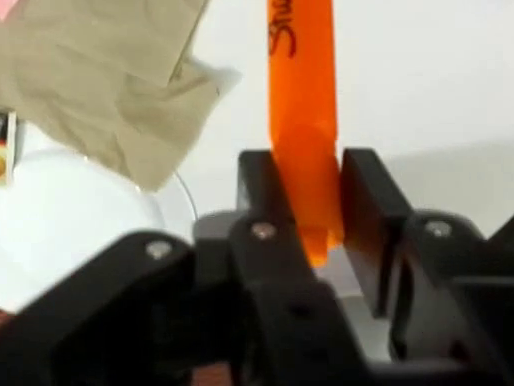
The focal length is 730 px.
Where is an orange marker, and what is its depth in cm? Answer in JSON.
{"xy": [302, 42], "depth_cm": 17.5}
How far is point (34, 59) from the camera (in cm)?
49.2
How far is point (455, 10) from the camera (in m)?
0.45
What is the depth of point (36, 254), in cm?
58.1
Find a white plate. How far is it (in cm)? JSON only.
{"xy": [22, 232], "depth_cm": 56.9}
